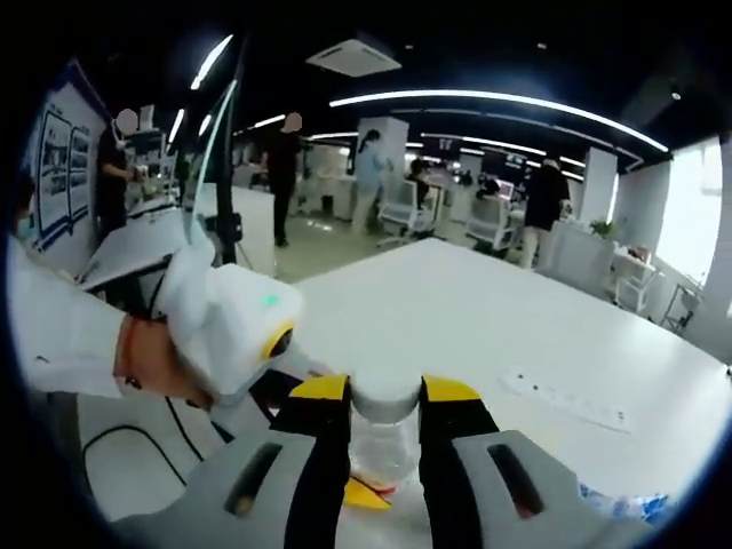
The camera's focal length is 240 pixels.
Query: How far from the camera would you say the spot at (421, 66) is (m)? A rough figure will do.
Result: Approximately 2.6 meters
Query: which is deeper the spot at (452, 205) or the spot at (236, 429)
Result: The spot at (452, 205)
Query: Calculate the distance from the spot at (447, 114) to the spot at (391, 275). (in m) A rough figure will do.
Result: Approximately 5.3 meters
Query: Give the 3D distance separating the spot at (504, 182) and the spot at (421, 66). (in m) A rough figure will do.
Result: Approximately 2.1 meters
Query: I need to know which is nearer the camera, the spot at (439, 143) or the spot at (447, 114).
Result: The spot at (439, 143)
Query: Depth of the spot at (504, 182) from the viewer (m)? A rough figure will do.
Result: Approximately 2.7 meters
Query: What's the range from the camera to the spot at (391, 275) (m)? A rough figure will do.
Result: Approximately 0.6 meters
